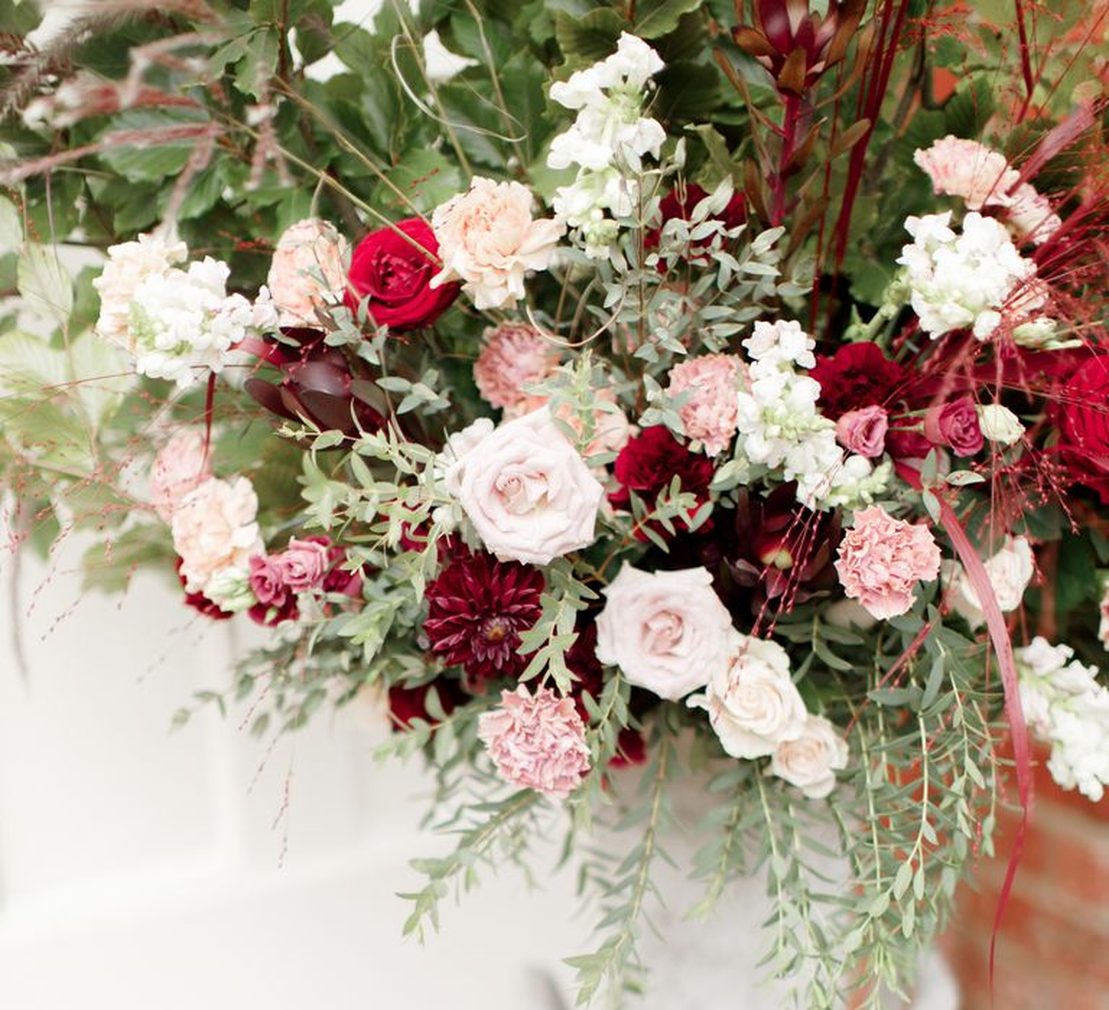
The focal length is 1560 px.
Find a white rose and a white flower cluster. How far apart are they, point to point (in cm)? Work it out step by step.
White rose: at (526, 491), depth ~ 81.8 cm
White flower cluster: at (605, 142), depth ~ 83.1 cm
Gap in the image plane ~ 19.0 cm
Depth gap = 83.1 - 81.8 = 1.3 cm
Total distance = sqrt(gap in the image plane**2 + depth gap**2) = sqrt(19.0**2 + 1.3**2) = 19.0 cm
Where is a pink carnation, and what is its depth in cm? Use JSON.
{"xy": [537, 740], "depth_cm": 87.2}
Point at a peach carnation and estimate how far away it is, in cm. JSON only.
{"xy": [493, 241], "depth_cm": 84.9}
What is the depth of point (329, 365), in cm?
88.7
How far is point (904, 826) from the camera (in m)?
0.910
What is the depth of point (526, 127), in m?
0.969
